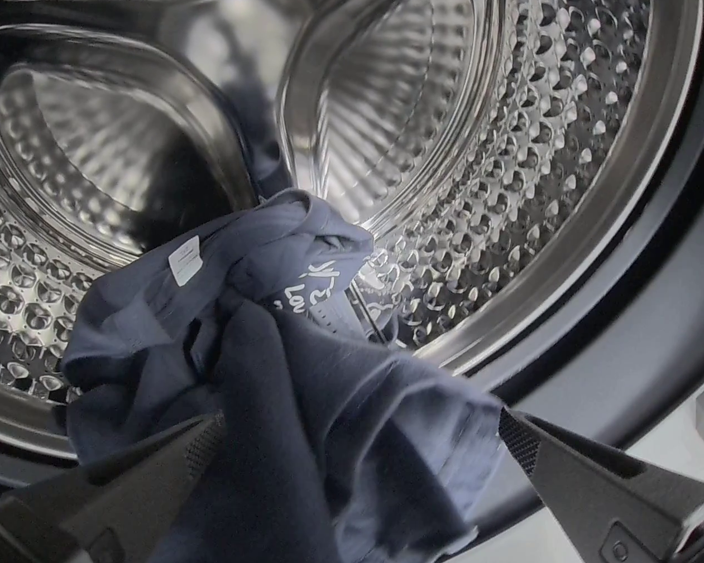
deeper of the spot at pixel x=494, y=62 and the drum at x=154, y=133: the spot at pixel x=494, y=62
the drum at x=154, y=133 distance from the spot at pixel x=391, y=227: 255 millimeters
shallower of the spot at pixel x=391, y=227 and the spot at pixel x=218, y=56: the spot at pixel x=218, y=56
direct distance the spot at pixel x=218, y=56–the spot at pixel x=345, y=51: 99 millimeters
